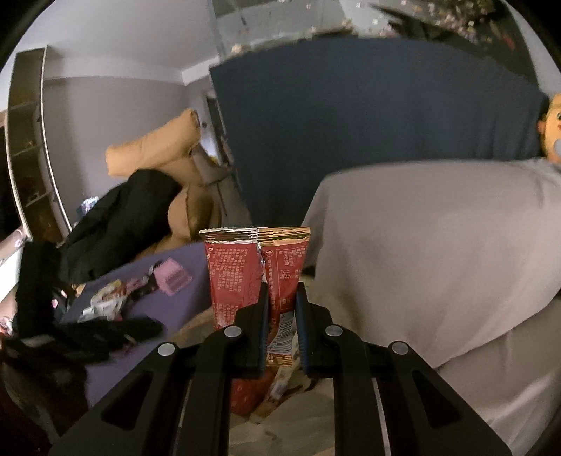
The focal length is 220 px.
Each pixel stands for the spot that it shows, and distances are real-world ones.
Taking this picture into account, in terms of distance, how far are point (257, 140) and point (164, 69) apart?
14.200 ft

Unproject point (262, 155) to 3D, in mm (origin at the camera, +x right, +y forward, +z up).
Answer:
(-33, 389, 150)

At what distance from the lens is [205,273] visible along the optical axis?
1.342 feet

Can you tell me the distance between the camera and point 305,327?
0.259 ft

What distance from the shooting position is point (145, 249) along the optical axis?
698 millimetres

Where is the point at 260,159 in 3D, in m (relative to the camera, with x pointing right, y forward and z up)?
(-0.038, 0.393, 0.145)

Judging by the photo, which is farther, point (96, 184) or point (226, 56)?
point (96, 184)

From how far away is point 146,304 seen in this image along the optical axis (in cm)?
34.6

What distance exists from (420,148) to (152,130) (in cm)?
358.1

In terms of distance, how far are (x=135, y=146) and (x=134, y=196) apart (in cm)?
44.5

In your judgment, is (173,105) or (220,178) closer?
(220,178)

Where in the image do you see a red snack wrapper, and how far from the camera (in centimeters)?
[245,270], 12.0 centimeters

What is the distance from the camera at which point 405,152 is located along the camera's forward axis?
0.344m

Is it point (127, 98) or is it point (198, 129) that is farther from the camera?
point (127, 98)

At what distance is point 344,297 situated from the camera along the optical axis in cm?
17.5

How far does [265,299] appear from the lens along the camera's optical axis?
102 mm

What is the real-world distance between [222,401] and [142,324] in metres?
0.158

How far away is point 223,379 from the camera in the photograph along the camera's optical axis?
0.052 meters
